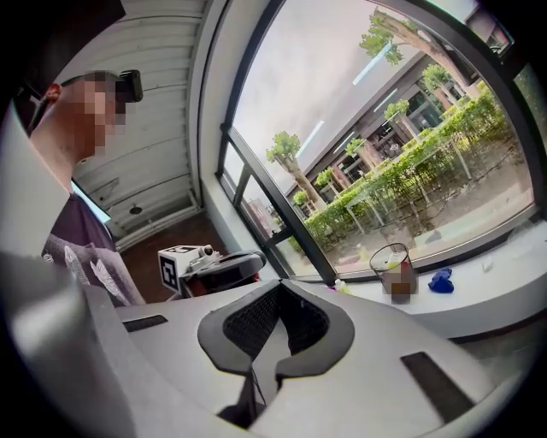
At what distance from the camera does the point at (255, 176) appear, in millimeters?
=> 1097 mm
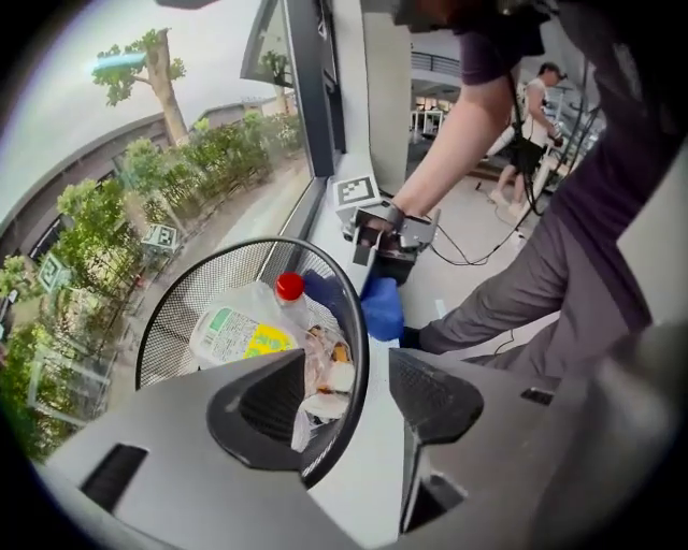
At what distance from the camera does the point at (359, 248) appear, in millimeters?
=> 196 mm
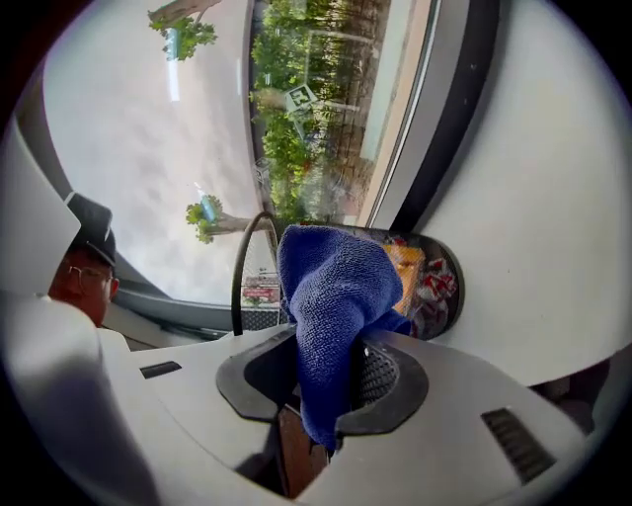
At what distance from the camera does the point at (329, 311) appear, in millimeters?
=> 73 mm
